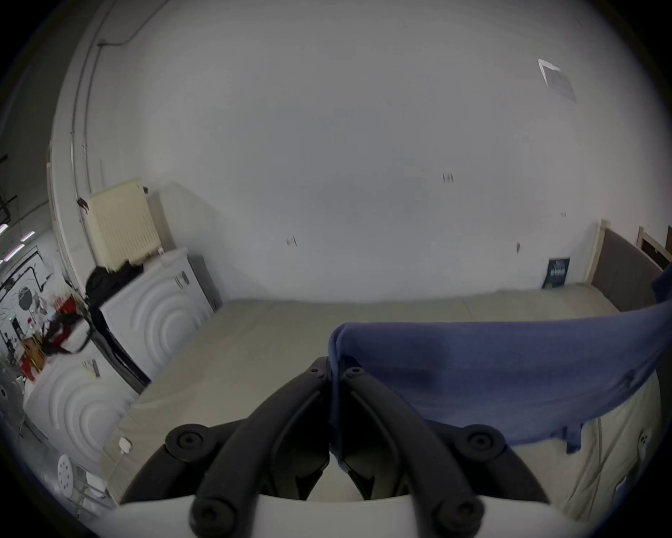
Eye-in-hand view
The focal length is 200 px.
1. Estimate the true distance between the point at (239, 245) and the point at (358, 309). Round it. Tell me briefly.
Roughly 67 centimetres in a straight line.
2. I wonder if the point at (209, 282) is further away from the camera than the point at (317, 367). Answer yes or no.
yes
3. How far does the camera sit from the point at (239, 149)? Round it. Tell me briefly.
73 centimetres from the camera.
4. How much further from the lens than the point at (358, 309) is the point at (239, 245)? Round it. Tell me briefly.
The point at (239, 245) is farther by 18 centimetres.
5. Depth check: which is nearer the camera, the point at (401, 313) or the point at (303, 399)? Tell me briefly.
the point at (303, 399)
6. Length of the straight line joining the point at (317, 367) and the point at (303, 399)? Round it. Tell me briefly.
It comes to 3 centimetres.
